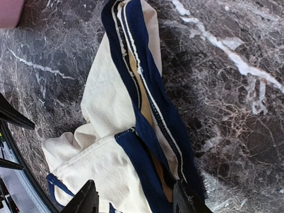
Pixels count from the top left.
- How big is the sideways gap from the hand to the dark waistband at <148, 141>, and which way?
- right: 0.8 centimeters
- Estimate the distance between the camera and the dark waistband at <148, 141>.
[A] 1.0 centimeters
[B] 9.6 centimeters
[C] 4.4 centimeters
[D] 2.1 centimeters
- [B] 9.6 centimeters
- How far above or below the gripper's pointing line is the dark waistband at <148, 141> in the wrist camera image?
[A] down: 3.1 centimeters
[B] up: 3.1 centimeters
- [B] up: 3.1 centimeters
